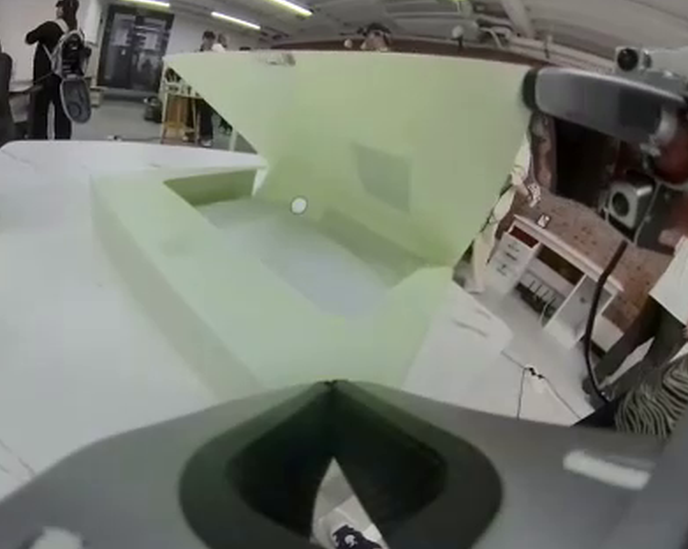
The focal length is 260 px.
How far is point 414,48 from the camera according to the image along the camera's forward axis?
3.22 meters

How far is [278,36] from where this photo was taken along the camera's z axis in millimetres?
4103

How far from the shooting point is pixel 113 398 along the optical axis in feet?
0.37

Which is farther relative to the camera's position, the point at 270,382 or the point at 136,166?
the point at 136,166

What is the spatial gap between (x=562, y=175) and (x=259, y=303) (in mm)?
226

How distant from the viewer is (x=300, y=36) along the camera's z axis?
13.481 ft

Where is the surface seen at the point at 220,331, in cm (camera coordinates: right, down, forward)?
(-6.4, 3.1, 12.9)

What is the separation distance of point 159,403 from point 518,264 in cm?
290.8

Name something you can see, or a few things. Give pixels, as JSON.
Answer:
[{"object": "cover", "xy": [372, 141]}]

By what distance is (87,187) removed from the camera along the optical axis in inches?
10.01

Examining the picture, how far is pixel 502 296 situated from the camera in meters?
2.53

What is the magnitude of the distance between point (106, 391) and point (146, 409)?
2.7 cm

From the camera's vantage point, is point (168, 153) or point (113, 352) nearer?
point (113, 352)

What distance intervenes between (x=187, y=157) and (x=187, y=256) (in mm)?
453

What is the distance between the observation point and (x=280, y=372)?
0.12 meters

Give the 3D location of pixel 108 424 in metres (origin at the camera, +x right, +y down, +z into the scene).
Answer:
(-0.122, 0.083, 0.100)

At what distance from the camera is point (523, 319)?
2.29m

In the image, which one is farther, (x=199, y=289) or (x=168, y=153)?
(x=168, y=153)
